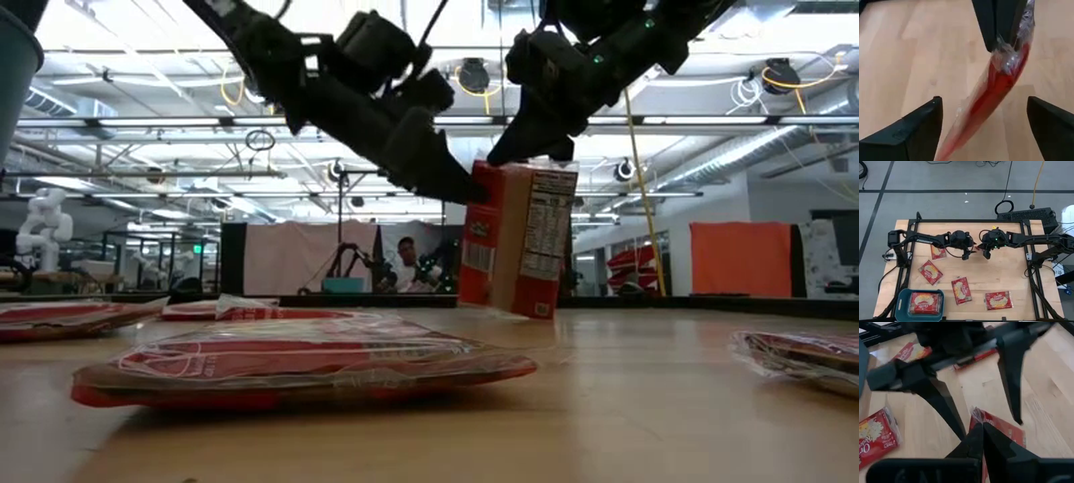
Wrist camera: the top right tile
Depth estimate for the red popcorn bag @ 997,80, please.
0.078 m
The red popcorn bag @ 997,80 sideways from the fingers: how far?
right 0.002 m
